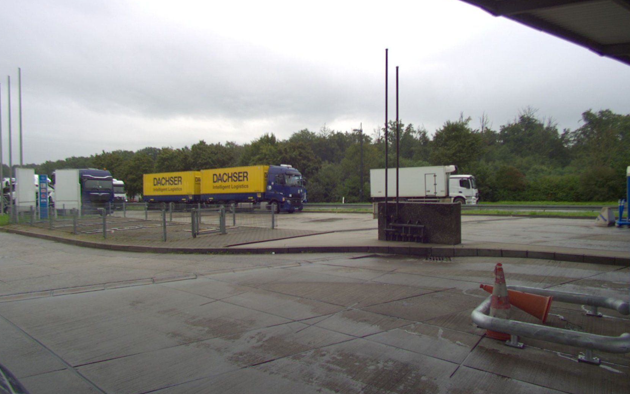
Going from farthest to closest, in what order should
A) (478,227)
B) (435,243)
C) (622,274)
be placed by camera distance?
(478,227), (435,243), (622,274)

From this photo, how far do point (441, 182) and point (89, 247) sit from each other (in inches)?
1220

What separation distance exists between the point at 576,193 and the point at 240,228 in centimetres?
3705

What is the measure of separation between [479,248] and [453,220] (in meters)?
0.94

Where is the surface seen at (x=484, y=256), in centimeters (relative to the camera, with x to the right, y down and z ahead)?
(384, 130, 872)

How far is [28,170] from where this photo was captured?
69.0 ft

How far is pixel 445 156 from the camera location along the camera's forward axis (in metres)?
43.7

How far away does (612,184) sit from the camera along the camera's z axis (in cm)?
3525

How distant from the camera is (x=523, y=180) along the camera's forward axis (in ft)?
136

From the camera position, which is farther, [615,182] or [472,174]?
[472,174]

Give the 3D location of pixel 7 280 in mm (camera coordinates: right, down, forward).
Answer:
(-5610, 1483, 6743)

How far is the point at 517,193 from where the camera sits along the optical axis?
41424 millimetres

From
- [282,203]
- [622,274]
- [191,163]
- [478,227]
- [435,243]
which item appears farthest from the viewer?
[191,163]

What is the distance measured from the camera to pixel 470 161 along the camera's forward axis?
44.3 meters

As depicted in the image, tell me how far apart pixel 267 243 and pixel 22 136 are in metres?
23.7

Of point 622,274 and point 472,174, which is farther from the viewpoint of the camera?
point 472,174

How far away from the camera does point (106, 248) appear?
10.9 metres

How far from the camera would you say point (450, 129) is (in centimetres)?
4428

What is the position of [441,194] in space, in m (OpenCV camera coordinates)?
(11.86, -0.22, 35.88)

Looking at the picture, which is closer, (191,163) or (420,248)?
(420,248)

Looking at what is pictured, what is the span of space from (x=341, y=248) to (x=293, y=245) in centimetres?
135

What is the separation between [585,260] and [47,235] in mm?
16903

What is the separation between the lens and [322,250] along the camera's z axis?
955cm
